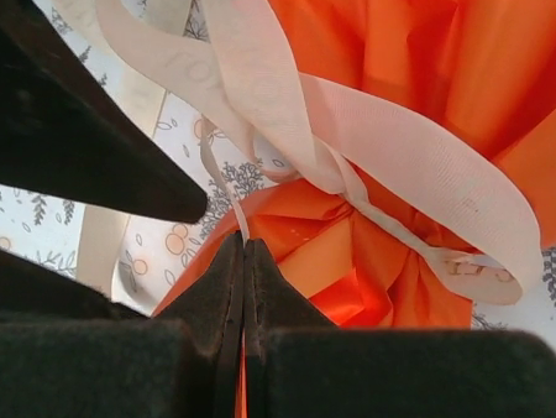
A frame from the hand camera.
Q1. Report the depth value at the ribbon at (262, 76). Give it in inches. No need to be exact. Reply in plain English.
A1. 6 inches or so.

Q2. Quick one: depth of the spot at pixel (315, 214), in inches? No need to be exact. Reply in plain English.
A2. Roughly 7 inches from the viewpoint.

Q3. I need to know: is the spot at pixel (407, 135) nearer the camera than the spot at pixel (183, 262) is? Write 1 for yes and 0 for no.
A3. 1

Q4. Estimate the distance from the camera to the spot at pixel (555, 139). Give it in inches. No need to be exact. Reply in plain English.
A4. Depth: 5 inches.

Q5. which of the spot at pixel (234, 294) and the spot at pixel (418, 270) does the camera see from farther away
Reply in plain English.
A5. The spot at pixel (418, 270) lies farther out.

